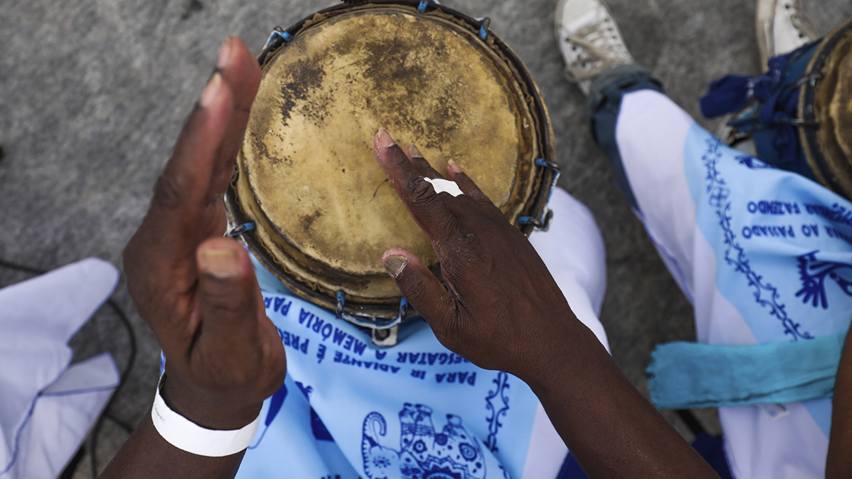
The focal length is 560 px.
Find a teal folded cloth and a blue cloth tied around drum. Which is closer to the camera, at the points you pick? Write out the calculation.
Teal folded cloth: pixel (743, 373), depth ≈ 63.8 cm
Blue cloth tied around drum: pixel (767, 108), depth ≈ 73.7 cm
Compare the depths: 63.8 < 73.7
Answer: teal folded cloth
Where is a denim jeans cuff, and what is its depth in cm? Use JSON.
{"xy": [618, 82], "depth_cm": 88.1}
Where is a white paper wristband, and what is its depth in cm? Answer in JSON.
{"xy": [198, 433], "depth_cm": 41.5}
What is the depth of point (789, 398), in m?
0.615
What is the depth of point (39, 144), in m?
0.936
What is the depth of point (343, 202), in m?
0.517
